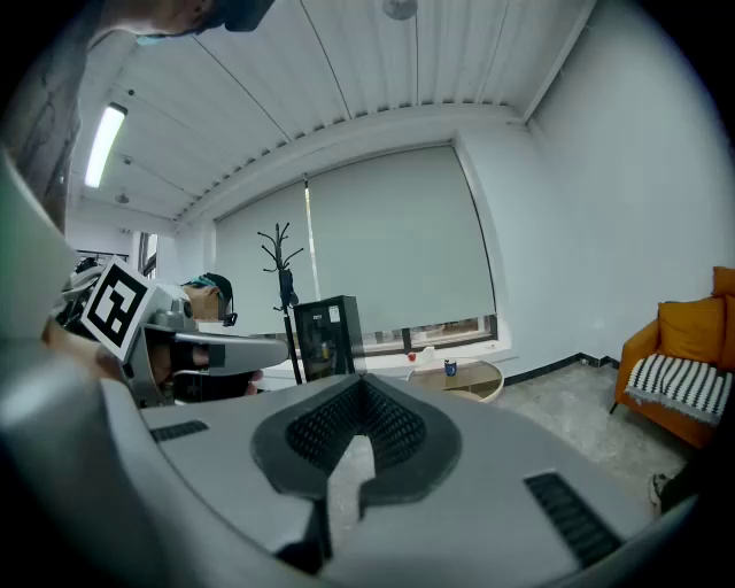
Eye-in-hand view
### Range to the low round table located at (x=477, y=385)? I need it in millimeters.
864

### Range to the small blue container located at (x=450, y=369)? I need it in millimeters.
968

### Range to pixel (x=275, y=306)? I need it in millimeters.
1864

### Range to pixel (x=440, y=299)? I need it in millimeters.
1520

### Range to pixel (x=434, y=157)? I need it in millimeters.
1491

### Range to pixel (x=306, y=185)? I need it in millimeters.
1767

